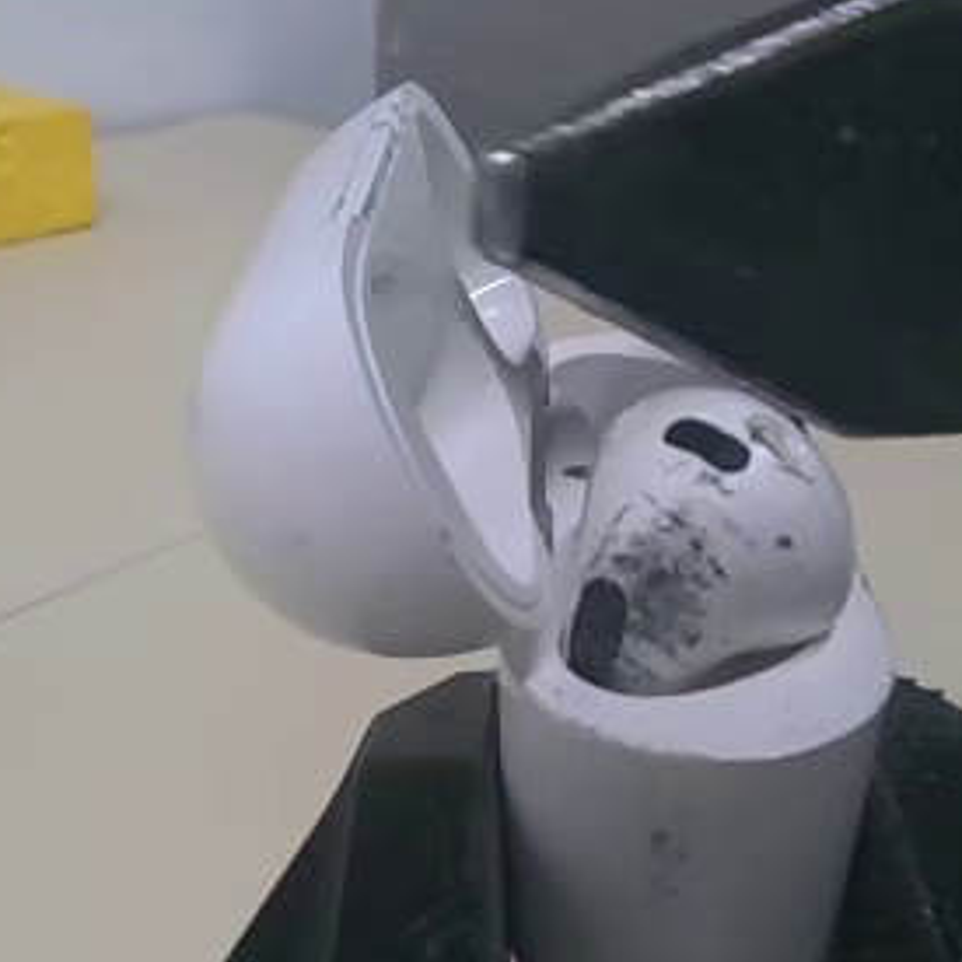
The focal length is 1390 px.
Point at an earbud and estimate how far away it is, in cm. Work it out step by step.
Pixel: (715, 557)
Opposite edges: (575, 542), (851, 542)
Size in pixels = 851 - 575 = 276 px
Physical size ≈ 1.4 cm
Distance from the camera = focal length × physical size / size in pixels = 1390 × 1.4 / 276 = 7.1 cm
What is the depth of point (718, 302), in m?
0.08
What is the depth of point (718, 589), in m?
0.07
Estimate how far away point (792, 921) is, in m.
0.07
